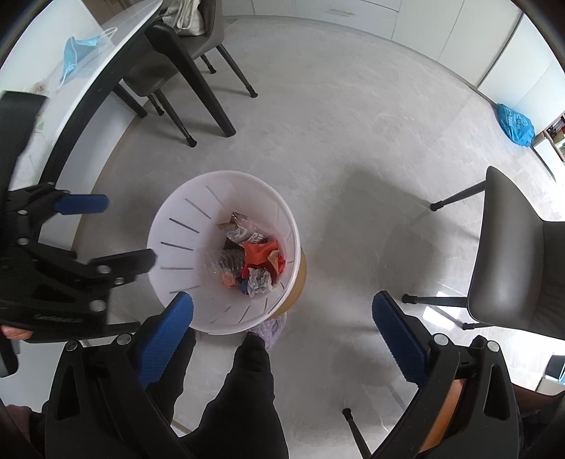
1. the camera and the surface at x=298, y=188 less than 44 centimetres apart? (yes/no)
No.
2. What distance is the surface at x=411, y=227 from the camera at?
80.2 centimetres.
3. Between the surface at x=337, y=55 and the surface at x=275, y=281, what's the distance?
141.1 centimetres.
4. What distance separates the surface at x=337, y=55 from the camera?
102.1 centimetres.
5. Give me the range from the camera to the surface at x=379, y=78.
96.4 centimetres.
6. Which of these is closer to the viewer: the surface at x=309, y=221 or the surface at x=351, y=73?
The surface at x=309, y=221.
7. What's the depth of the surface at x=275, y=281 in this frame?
46.5 centimetres.
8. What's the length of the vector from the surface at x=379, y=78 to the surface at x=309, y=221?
100.8 centimetres.
